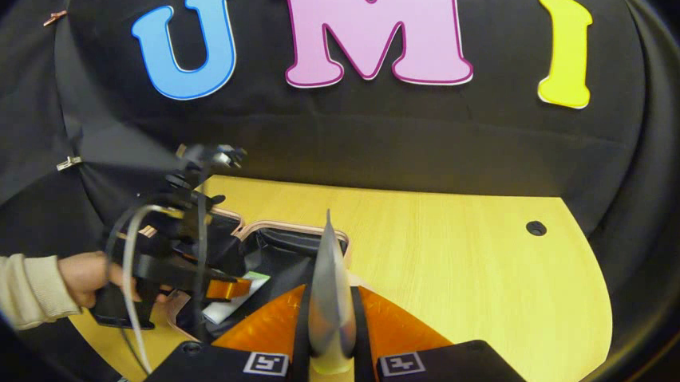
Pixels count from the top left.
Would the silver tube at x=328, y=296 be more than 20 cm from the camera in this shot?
No.

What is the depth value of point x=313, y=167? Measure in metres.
About 0.667 m.

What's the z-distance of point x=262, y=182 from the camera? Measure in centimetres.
About 78.2 cm.

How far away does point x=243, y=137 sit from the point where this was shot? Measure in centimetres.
About 62.5 cm.

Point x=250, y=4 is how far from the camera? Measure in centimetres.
About 36.4 cm.

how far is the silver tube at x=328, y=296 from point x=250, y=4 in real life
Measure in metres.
About 0.574 m.

